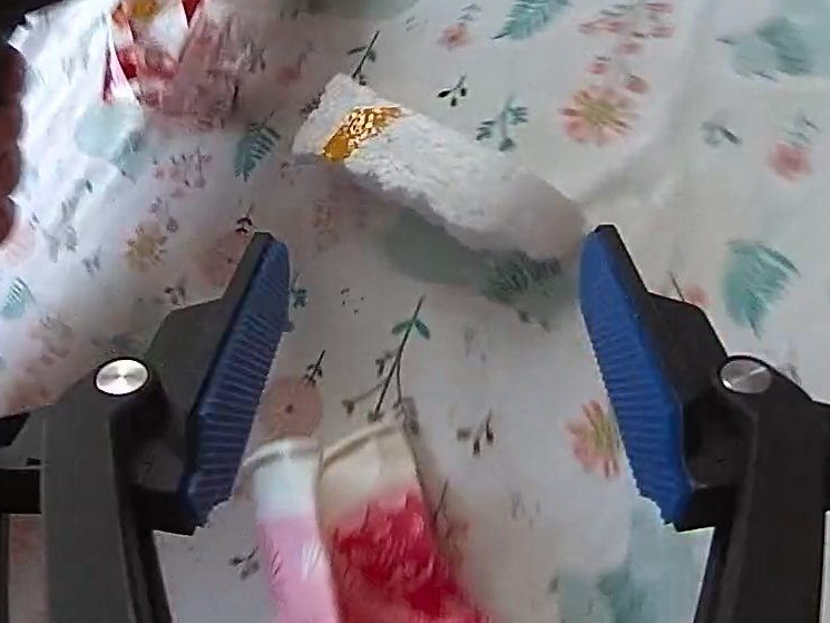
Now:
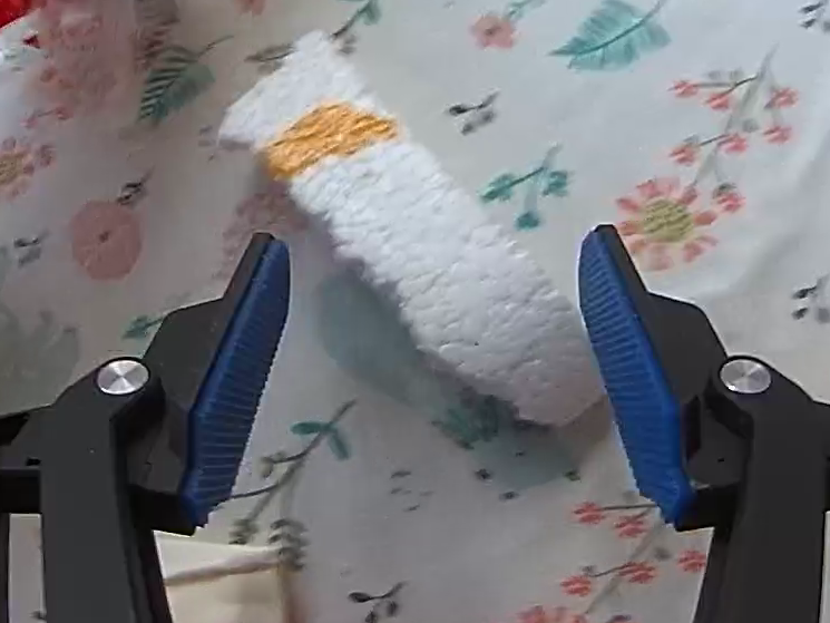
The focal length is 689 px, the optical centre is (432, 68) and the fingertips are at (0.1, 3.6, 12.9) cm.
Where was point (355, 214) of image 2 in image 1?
[390, 165]
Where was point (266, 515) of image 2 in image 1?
[387, 400]
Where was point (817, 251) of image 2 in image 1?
[713, 96]
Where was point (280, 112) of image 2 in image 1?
[327, 127]
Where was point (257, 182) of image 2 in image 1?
[323, 176]
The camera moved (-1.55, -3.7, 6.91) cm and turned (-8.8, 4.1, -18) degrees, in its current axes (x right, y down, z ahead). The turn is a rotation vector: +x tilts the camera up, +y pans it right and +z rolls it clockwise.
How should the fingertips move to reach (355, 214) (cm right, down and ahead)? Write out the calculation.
Same point in image 1: (390, 165)
Lens distortion: small
Corrected for the turn = (390, 165) rotated by (8.8, -4.1, 18) degrees = (330, 35)
Parallax in y = 35 - 214 = -179 px
Pixels from centre = 35 - 68 = -33 px
Depth = (focal length × move down - pixels from centre × move ahead) / parallax = (689 × (-3.7) - (-33) × 6.91) / (-179) = (-2549.3 - (-228.03)) / (-179) = -2321.27 / (-179) = 13.0 cm
Right of the camera = (x - centre x) × depth / focal length = (355 - 432) × 13.0 / 689 = -1.5 cm
Down from the camera = (y - centre y) × depth / focal length = (214 - 68) × 13.0 / 689 = 2.8 cm
Offset = (right, down, depth) - fingertips = (-1.5, 2.8, 13.0) - (0.1, 3.6, 12.9) = (-1.6, -0.8, 0.1) cm
Would the fingertips close on that exact spot? yes
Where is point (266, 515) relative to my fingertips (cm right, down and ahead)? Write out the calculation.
Same point in image 1: (387, 400)
Lens distortion: too large to triangulate
Depth by eye ≈ 11.7 cm
Right of the camera ≈ -3.4 cm
Down from the camera ≈ 9.2 cm
Offset = (right, down, depth) - fingertips = (-3.4, 9.2, 11.7) - (0.1, 3.6, 12.9) = (-3.5, 5.6, -1.2) cm
Would the fingertips close on that exact spot? no
